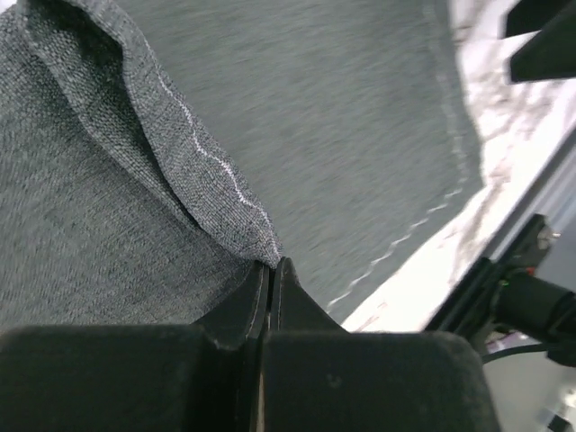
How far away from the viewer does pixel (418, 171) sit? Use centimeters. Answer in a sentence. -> It's about 28 cm away.
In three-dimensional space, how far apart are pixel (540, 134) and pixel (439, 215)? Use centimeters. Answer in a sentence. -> They're about 17 cm apart.
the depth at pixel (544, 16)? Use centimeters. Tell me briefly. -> Close to 20 cm.
